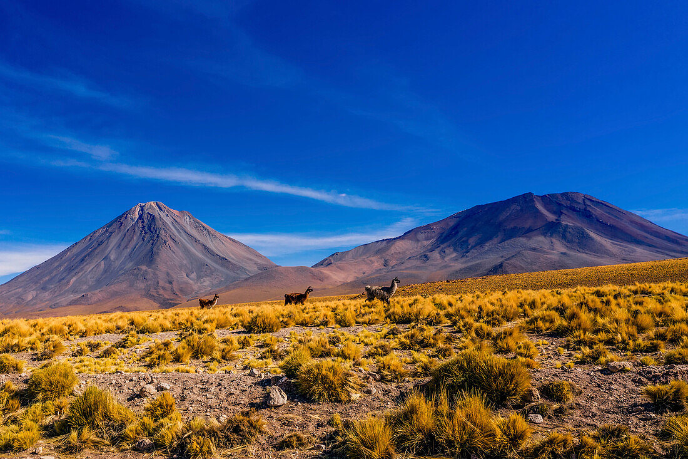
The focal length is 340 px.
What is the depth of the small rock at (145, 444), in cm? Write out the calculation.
Edges: (133, 445), (154, 445)
Real size ~ 32.0 cm
Size in the image = 154 - 133 = 21 px
Distance from the camera = focal length * real size / size in the image = 340 * 32.0 / 21 = 518.1 cm
